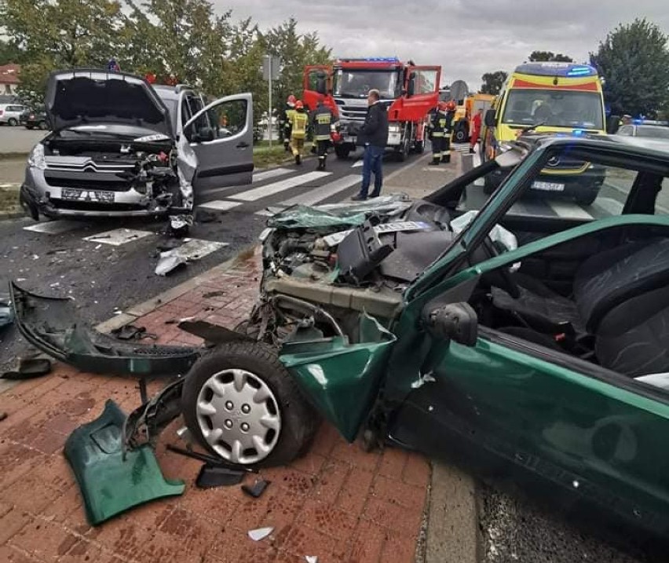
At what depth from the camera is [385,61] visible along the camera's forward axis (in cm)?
1457

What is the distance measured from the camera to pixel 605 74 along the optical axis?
3325 cm

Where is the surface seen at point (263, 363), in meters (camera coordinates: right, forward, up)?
(-0.34, 2.22, -0.39)

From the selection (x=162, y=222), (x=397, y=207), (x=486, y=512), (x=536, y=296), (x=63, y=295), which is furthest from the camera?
(x=162, y=222)

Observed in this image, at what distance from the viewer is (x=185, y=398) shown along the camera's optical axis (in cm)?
238

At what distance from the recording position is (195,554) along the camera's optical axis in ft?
6.42

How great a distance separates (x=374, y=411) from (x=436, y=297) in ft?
2.19

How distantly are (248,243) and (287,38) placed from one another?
1864 cm

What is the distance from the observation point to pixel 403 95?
1476cm

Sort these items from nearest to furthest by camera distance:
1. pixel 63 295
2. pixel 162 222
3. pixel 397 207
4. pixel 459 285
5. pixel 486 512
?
pixel 459 285 < pixel 486 512 < pixel 397 207 < pixel 63 295 < pixel 162 222

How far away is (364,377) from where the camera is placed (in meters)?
1.91

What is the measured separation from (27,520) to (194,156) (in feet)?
19.6

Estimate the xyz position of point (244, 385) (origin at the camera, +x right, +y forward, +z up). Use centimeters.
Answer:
(-44, 227, -51)

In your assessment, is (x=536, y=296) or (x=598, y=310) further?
(x=536, y=296)

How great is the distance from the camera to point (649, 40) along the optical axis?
32.1 metres

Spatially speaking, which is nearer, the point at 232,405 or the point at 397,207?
the point at 232,405

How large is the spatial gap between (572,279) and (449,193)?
1196mm

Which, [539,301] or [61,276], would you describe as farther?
[61,276]

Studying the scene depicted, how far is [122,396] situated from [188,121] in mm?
5521

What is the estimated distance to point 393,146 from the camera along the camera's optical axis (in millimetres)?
14984

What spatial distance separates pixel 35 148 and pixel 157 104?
1.80 metres

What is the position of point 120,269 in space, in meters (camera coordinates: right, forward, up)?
(-2.44, 5.27, 0.13)

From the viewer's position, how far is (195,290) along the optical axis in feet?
15.5
